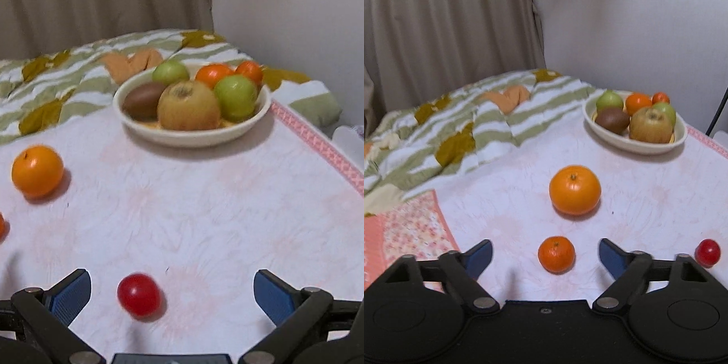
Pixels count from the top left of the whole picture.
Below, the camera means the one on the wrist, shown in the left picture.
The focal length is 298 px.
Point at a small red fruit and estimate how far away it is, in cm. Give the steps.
Position in the image: (138, 293)
Endpoints: (129, 275), (149, 315)
Size in the image = sqrt((149 - 129)**2 + (315 - 275)**2) = 45 px
Real size ~ 3.2 cm
Distance from the camera = focal length * real size / size in the image = 298 * 3.2 / 45 = 21.2 cm
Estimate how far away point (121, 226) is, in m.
0.269
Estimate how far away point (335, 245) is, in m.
0.233
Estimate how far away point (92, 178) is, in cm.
31.6
